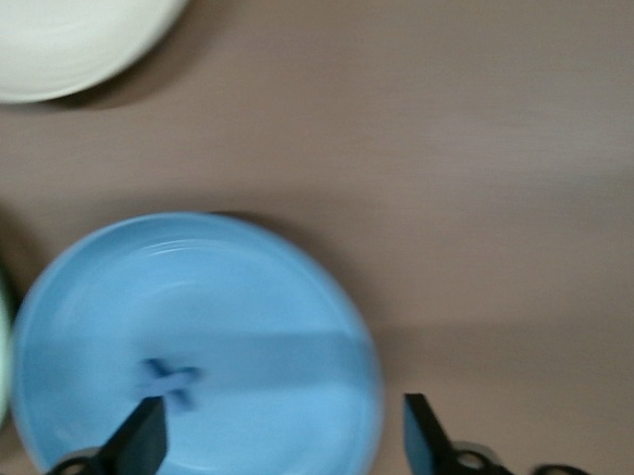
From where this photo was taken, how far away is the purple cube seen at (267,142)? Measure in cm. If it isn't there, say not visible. not visible
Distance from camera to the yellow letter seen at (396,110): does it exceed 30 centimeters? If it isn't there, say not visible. not visible
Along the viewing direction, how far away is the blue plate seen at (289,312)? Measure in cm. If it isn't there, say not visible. 22.6 centimeters
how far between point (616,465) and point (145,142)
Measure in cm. 31.7 centimeters
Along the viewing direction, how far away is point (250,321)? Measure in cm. 23.0 centimeters
